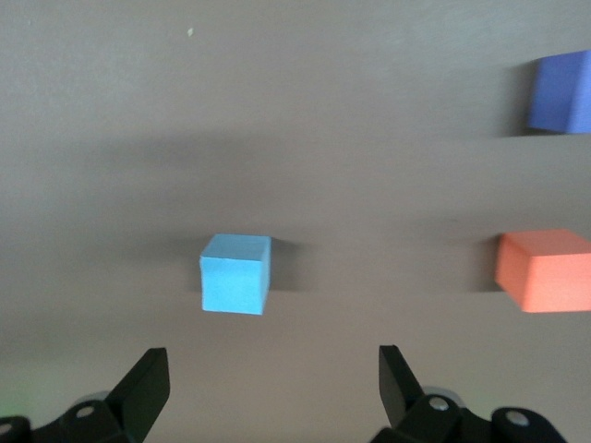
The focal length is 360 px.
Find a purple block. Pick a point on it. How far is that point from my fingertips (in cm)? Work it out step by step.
Where the fingertips would meet: at (274, 352), depth: about 16.4 cm
Purple block: at (560, 93), depth: about 28.8 cm
Forward = object depth - fingertip depth = 28.8 - 16.4 = 12.4 cm
Right of the fingertips: about 22.5 cm
Down from the fingertips: about -16.5 cm
Total distance = sqrt(forward^2 + right^2 + down^2) = sqrt(12.4^2 + 22.5^2 + (-16.5)^2) = 30.5 cm
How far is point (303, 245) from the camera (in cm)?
39.3
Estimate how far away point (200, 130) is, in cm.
35.4
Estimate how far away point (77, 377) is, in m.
0.470
